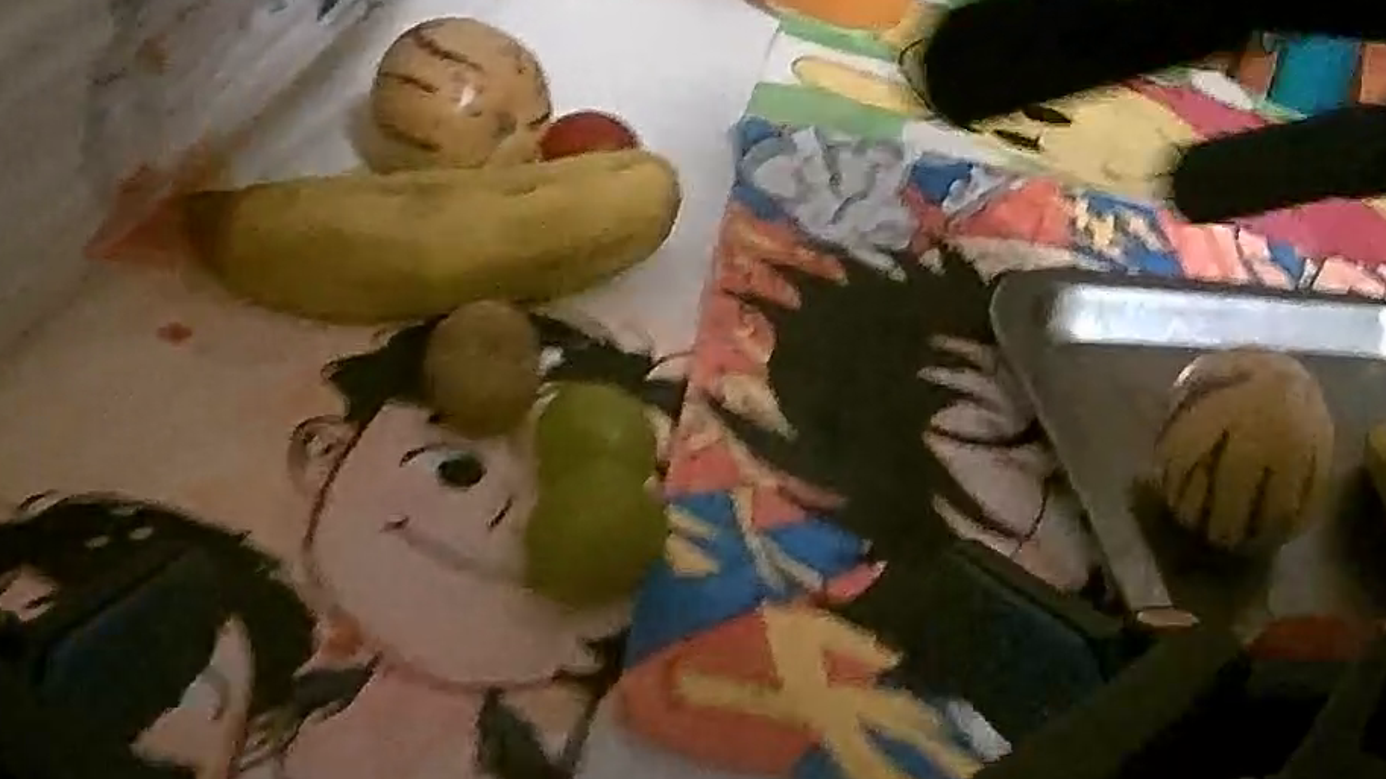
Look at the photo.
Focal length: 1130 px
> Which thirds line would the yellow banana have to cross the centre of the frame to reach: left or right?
Right.
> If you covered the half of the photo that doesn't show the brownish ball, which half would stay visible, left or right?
Left.
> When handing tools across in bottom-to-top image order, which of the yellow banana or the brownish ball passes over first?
The brownish ball.
